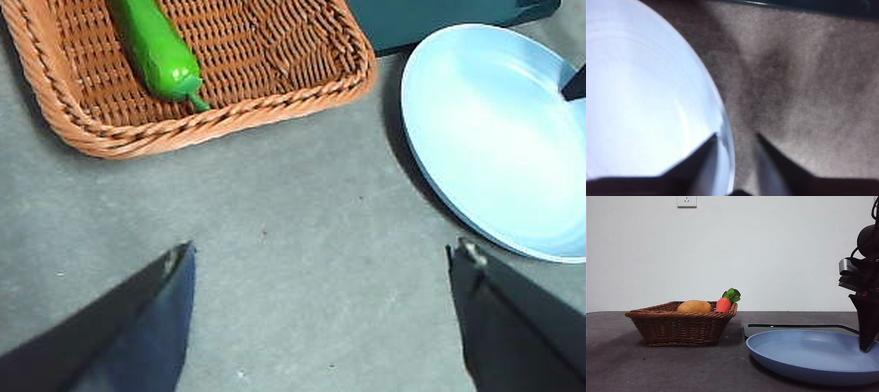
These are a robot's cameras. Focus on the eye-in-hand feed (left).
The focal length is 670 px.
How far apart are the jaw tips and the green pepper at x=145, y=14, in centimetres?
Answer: About 30.3 cm straight-line.
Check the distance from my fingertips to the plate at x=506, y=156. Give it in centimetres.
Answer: That's about 39.8 cm.
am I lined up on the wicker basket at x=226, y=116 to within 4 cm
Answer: no
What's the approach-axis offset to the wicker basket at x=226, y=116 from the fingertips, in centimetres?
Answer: 22.2 cm.
